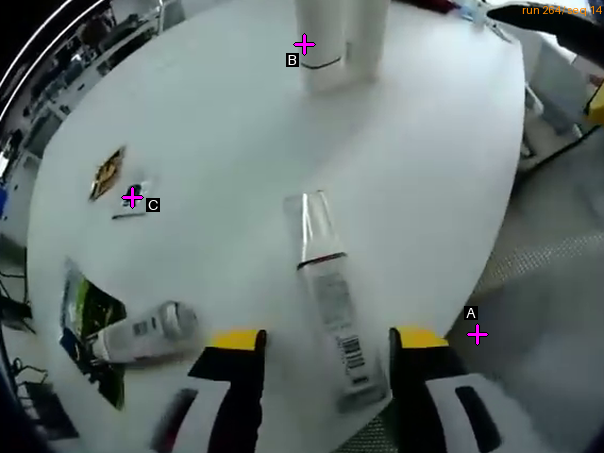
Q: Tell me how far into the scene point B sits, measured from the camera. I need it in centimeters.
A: 15.4 centimetres
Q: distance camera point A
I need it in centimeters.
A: 10.9 centimetres
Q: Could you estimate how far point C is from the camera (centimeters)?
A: 18.2 centimetres
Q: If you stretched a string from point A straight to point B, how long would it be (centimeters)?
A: 27.4 centimetres
